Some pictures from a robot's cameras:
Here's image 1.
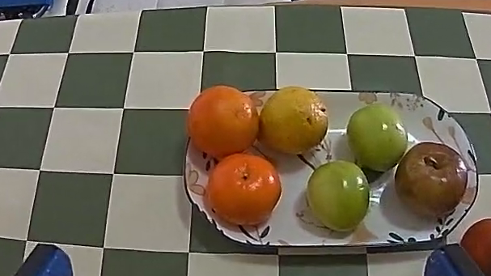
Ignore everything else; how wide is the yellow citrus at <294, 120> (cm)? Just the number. 6.0
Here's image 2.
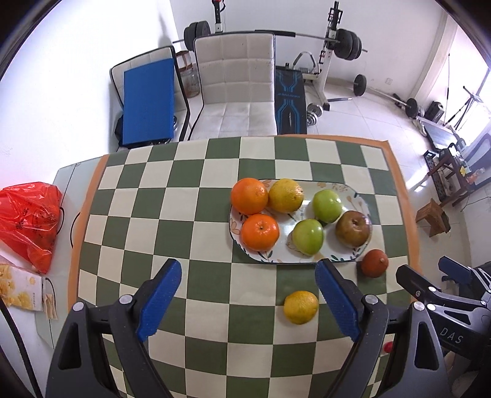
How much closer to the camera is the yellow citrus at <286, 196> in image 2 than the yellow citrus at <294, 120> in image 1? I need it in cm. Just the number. 12.3
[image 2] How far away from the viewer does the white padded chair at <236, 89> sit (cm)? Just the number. 84.7
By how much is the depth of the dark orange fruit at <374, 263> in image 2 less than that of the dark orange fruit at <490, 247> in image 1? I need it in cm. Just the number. 10.7
